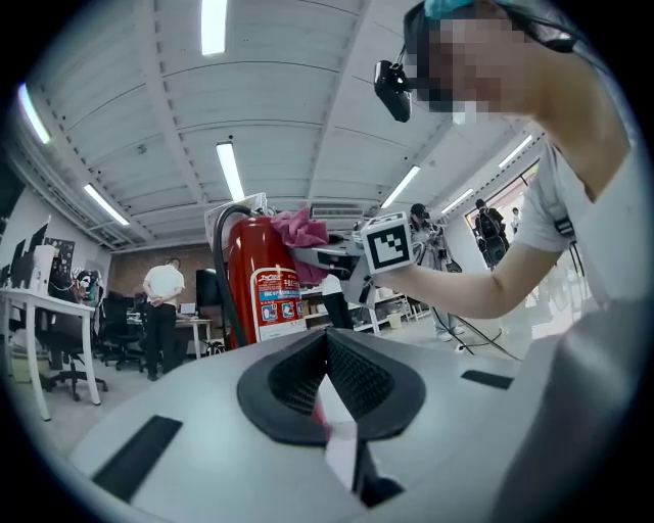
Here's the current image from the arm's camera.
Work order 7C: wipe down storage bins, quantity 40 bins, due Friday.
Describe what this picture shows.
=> In a bright indoor workspace, a person wearing head-mounted gear uses a hand-held gripper with a cloth at a red fire extinguisher on a pale table, while another person stands in the background.
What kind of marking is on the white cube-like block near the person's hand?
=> It has a black-and-white square fiducial marker pattern.
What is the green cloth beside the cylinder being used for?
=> The cloth is pink, not green.
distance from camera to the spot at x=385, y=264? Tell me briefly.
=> That's 0.19 meters.
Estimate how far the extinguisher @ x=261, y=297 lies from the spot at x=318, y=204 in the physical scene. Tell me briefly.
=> Straight line: 3.34 meters.
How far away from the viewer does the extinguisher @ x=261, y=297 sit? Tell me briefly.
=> Estimated at 0.21 meters.
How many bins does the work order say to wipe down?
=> The work order says to wipe down 40 bins.
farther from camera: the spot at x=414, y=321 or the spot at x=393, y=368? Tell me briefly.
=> the spot at x=414, y=321
